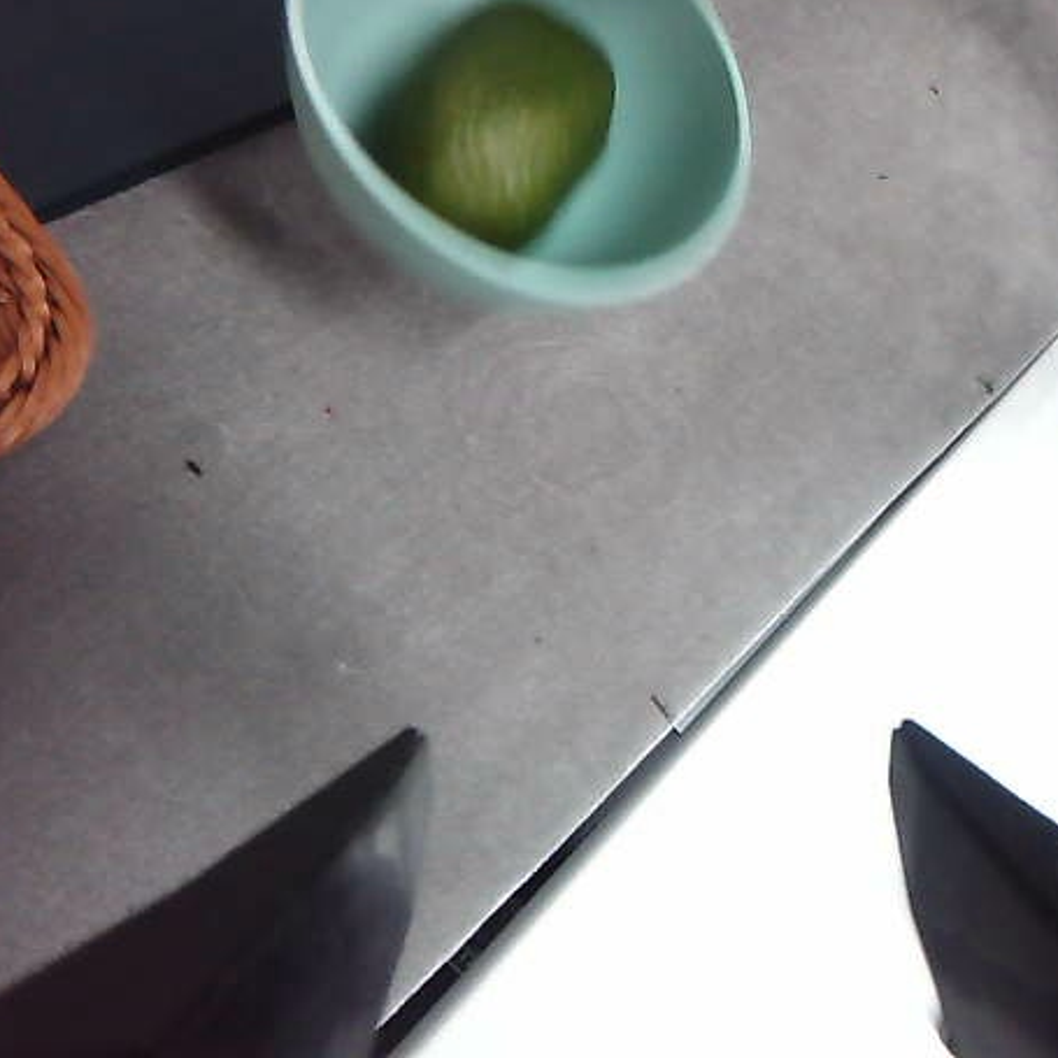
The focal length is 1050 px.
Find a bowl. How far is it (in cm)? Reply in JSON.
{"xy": [370, 5], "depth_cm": 30.1}
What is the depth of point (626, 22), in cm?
33.6
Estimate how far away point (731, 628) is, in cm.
36.3
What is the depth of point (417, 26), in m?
0.310
